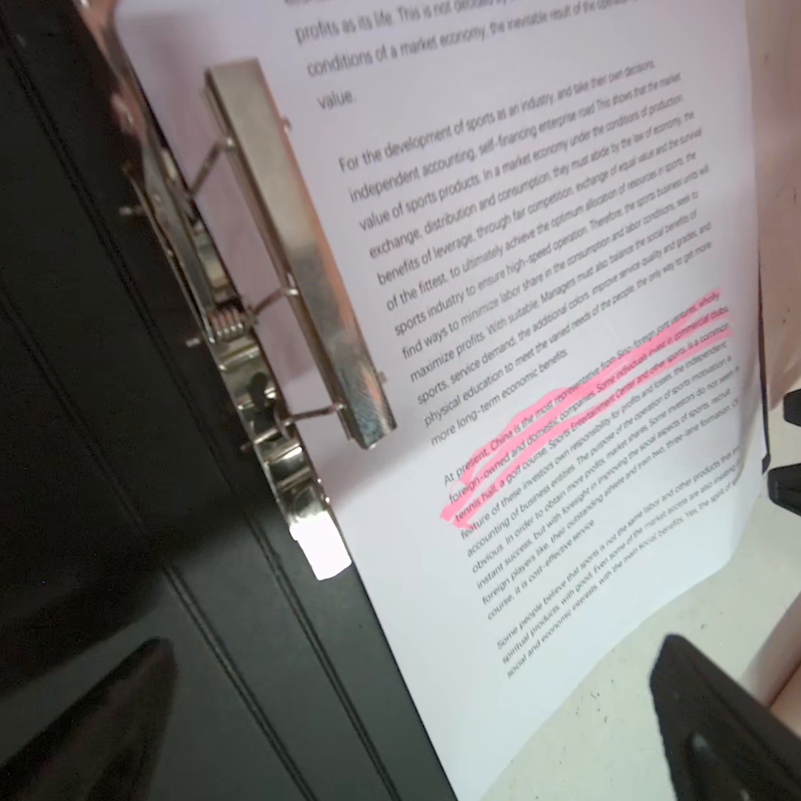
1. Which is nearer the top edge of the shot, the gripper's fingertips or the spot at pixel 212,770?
the gripper's fingertips
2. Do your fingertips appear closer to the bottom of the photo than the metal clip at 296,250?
yes
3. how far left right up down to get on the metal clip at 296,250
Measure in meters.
0.019 left and 0.071 up
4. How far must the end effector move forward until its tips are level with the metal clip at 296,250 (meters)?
0.028
